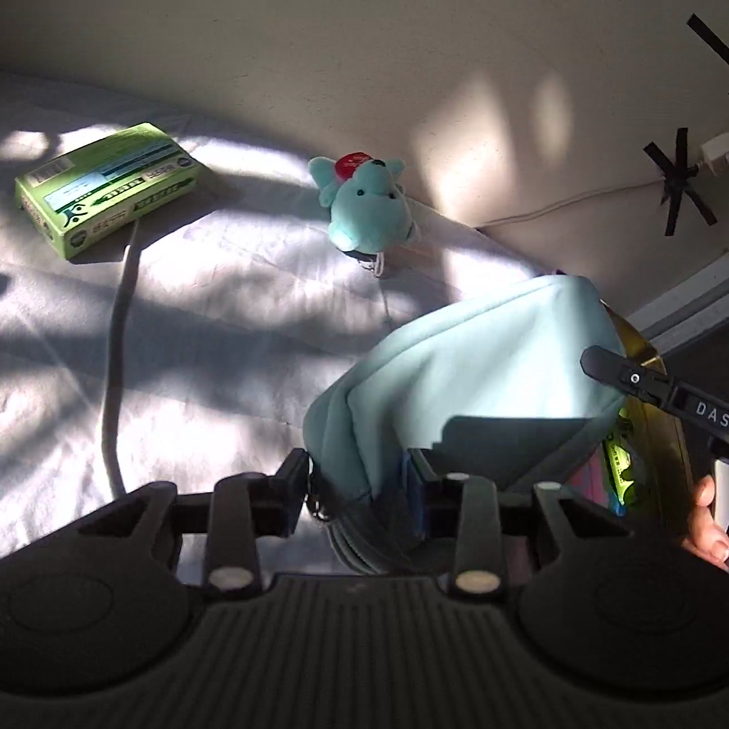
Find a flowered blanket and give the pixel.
no flowered blanket visible
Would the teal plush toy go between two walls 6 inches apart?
yes
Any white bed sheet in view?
yes
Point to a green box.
(111, 185)
